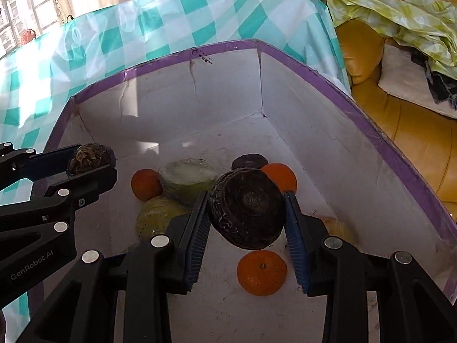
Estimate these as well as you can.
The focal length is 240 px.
In the real world, how wide is the dark purple wrinkled fruit at <246, 202> (m)?
0.040
What's the depth of the teal-and-white checked cloth at <67, 64> in this frame (m)?
0.459
For the dark purple wrinkled fruit at <246, 202> and the yellow leather armchair at <423, 136>, whose distance to the camera is larger?
yellow leather armchair
